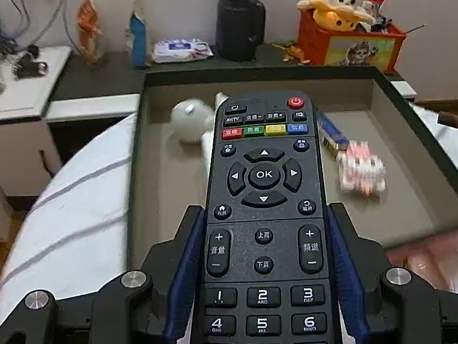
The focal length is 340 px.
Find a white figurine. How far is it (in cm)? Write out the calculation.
Pixel: (192, 116)
Edges: (176, 135), (205, 103)
Apparent span = √((205 − 176)² + (135 − 103)²) = 43 px
Physical span ≈ 4.2 cm
Distance from the camera = focal length × physical span ÷ apparent span = 340 × 4.2 ÷ 43 = 33.2 cm
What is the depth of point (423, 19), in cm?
132.2
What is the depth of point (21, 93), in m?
0.82
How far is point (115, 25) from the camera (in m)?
1.06
